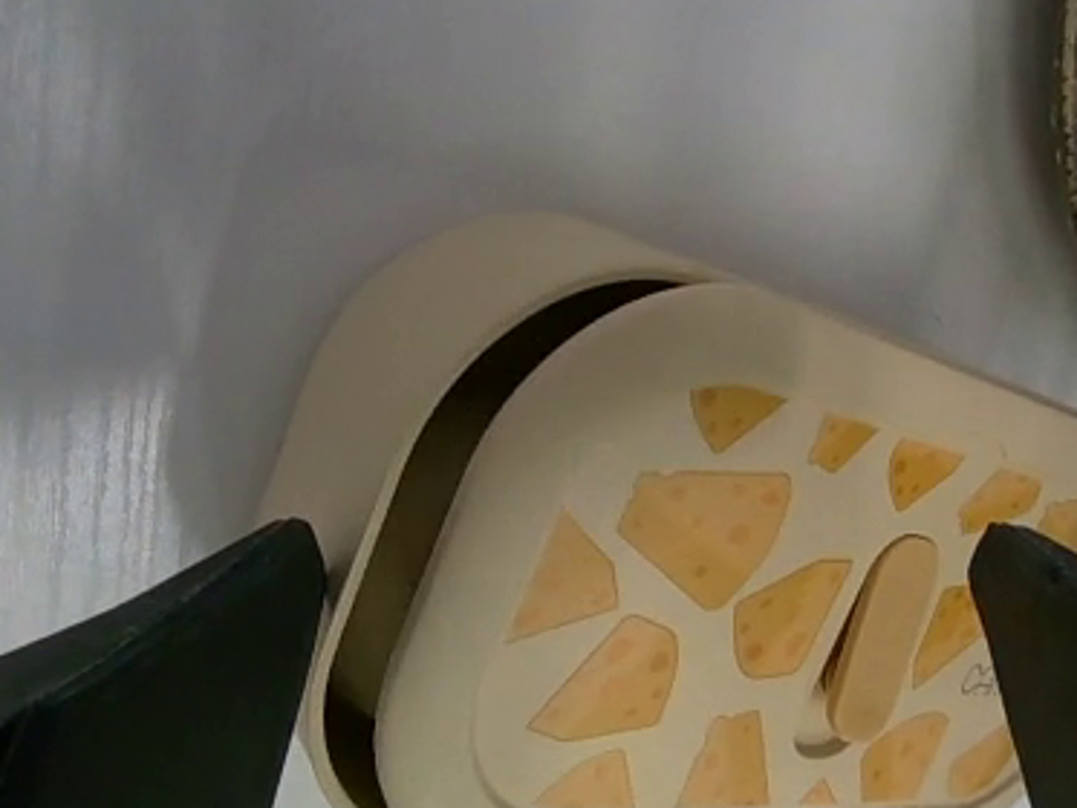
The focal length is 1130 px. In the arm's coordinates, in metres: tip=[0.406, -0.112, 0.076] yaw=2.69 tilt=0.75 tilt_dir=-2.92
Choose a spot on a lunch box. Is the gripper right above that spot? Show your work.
Lunch box: pixel (648, 517)
Where the gripper would land: (593, 506)
Gap right in the picture ≈ 0.009 m
Gap up in the picture ≈ -0.005 m
Picture right, in the arm's axes = (cos(yaw), sin(yaw)) = (cos(2.69), sin(2.69)) = (-0.900, 0.436)
Picture up, in the arm's axes = (-sin(yaw), cos(yaw)) = (-0.436, -0.900)
Move = gap right × picture right + gap up × picture up = 0.009 × (-0.900, 0.436) + (-0.005) × (-0.436, -0.900) = (-0.006, 0.008) m
Target = tip + move = (0.406, -0.112) + (-0.006, 0.008) = (0.400, -0.104) m
Length of the move = √((-0.006)² + 0.008²) = 0.010 m
Lined up (within 0.02 m)? 0.010 < 0.02, so yes
